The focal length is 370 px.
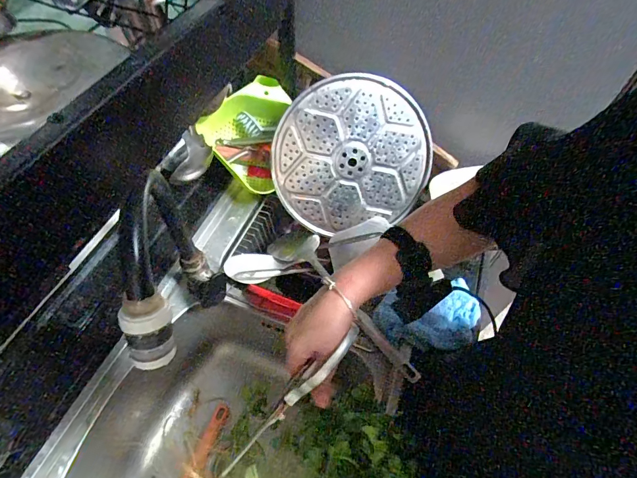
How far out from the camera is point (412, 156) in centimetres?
70.4

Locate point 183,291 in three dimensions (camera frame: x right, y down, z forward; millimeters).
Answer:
(-231, 89, 635)

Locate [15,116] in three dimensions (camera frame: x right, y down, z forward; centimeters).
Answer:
(-17.1, -7.0, 20.7)

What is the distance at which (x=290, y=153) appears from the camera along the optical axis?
26.93 inches

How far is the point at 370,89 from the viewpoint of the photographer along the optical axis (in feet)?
2.170

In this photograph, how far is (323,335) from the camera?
404 millimetres

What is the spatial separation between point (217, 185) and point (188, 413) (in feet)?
1.461

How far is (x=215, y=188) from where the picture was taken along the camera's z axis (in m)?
0.757

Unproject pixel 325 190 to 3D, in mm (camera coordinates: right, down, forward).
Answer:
(13, -93, 710)

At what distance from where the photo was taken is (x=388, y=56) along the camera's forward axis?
0.534 meters

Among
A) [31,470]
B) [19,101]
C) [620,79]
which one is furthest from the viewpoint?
[620,79]

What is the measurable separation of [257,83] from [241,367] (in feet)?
1.807

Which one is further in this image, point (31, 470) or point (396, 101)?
point (396, 101)

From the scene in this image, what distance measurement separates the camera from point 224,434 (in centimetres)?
69.2

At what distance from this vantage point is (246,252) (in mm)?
696

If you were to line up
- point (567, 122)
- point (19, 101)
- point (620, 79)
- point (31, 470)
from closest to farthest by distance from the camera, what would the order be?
point (19, 101)
point (31, 470)
point (620, 79)
point (567, 122)

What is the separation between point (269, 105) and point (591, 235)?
0.568m

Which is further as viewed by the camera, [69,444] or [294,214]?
[294,214]

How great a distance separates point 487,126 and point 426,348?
439 millimetres

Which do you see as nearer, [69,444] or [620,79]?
[69,444]

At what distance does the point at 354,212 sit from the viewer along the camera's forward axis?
730 millimetres

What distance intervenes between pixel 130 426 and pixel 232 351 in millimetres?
219

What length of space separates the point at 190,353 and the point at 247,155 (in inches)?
16.27
